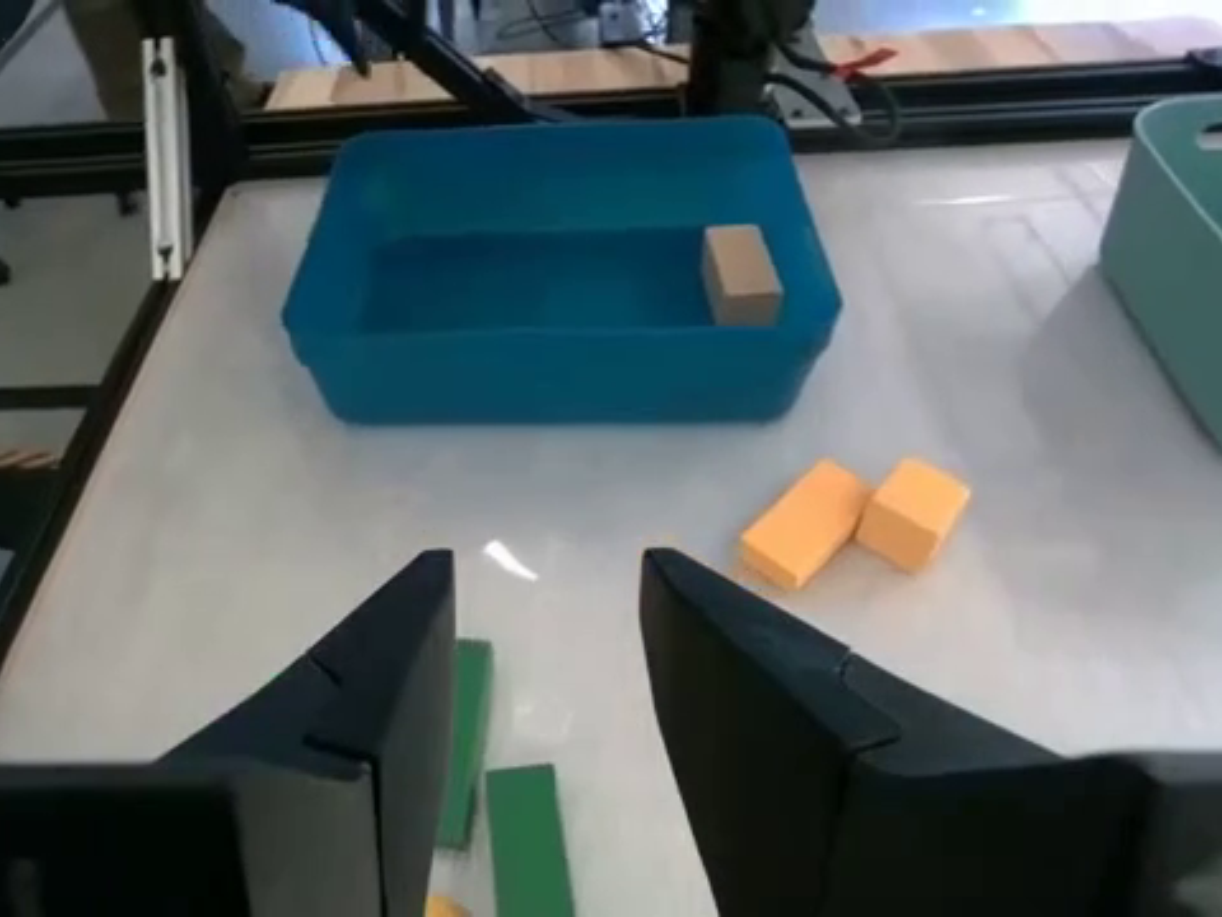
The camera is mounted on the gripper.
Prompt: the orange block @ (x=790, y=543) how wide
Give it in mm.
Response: 31 millimetres

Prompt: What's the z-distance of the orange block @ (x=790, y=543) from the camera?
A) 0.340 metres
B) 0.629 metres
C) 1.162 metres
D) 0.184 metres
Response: A

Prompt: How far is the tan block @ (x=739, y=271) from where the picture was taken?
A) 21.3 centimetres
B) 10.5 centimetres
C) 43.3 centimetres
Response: C

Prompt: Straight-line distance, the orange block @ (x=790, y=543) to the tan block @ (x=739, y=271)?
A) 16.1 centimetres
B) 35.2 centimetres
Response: A

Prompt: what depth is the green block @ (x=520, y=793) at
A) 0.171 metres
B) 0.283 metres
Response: B

